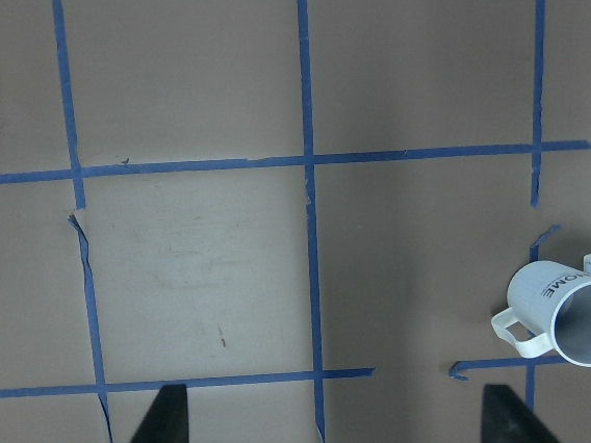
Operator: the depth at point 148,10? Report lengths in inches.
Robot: Depth: 19 inches.
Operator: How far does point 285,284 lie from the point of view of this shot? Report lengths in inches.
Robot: Approximately 20 inches.
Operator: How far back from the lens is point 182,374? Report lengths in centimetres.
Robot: Around 53 centimetres.
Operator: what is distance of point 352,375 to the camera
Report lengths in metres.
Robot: Around 0.54 metres.
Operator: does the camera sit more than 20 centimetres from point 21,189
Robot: Yes.
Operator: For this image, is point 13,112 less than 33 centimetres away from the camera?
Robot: No.
